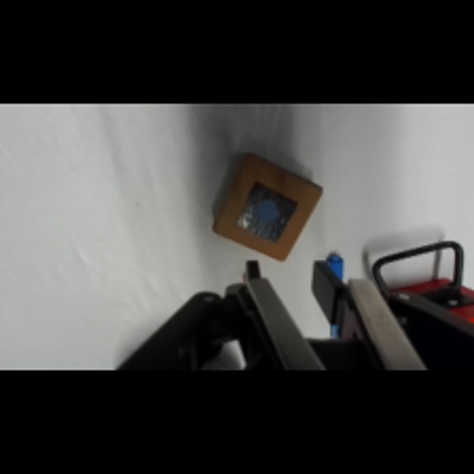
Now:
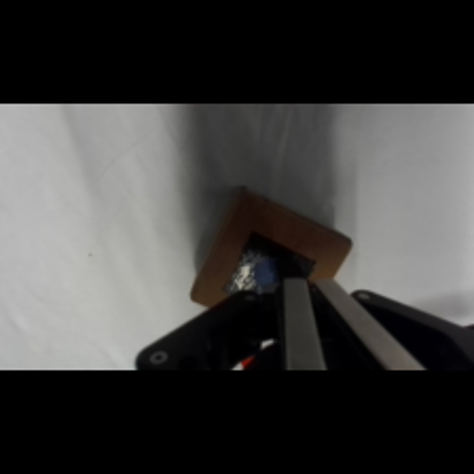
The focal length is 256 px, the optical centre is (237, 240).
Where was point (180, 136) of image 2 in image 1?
[204, 117]
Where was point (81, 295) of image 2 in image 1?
[130, 235]
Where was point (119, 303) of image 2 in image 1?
[157, 242]
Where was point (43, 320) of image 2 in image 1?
[101, 255]
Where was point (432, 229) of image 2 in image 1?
[382, 184]
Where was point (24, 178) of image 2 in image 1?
[92, 148]
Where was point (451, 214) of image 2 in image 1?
[394, 173]
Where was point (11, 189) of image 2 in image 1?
[82, 156]
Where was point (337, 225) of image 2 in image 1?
[314, 181]
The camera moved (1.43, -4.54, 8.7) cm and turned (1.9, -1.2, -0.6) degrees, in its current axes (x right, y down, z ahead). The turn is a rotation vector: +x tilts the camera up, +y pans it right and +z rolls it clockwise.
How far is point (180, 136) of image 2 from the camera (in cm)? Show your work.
Same point in image 1: (204, 117)
Lens distortion: small
Corrected for the turn = (204, 117) rotated by (-1.9, 1.2, 0.6) degrees = (211, 127)
Disparity in x = 211 - 180 = 31 px
Pixels from centre = 211 - 237 = -26 px
Depth = (focal length * move right - pixels from centre * move ahead) / disparity = (256 * 1.43 - (-26) * 8.7) / 31 = (366.08 - (-226.2)) / 31 = 592.28 / 31 = 19.1 cm
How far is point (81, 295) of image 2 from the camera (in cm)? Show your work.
Same point in image 1: (130, 235)
Lens distortion: small
Corrected for the turn = (130, 235) rotated by (-1.9, 1.2, 0.6) degrees = (136, 242)
Disparity in x = 136 - 81 = 55 px
Pixels from centre = 136 - 237 = -101 px
Depth = (focal length * move right - pixels from centre * move ahead) / disparity = (256 * 1.43 - (-101) * 8.7) / 55 = (366.08 - (-878.7)) / 55 = 1244.78 / 55 = 22.6 cm
